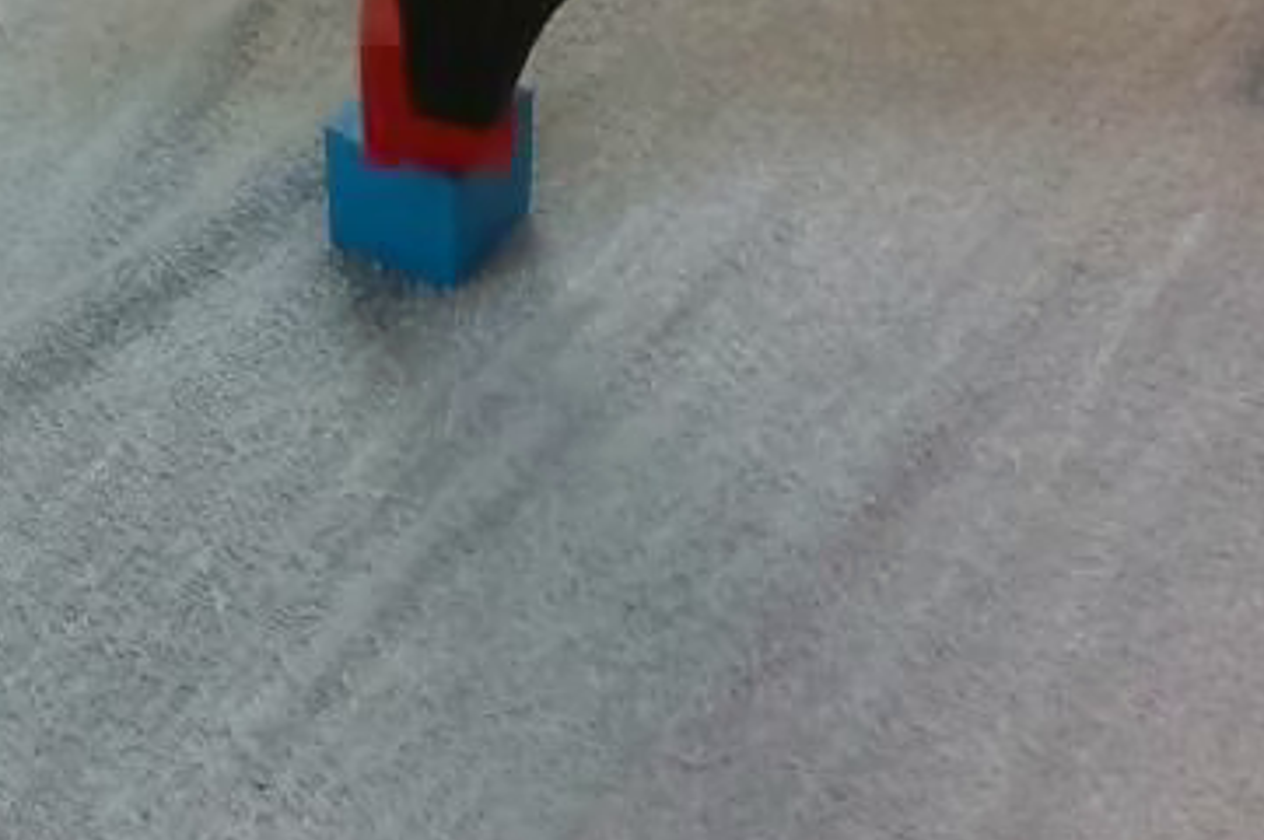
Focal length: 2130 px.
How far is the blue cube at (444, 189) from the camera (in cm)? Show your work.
True size ≈ 5.2 cm
Edge pixels: (332, 197), (531, 184)
Apparent size = sqrt((531 - 332)^2 + (197 - 184)^2) = 199 px
Distance = focal length * true size / apparent size = 2130 * 5.2 / 199 = 55.7 cm
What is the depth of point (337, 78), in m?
0.61
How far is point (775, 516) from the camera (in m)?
0.49
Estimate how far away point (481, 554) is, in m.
0.49
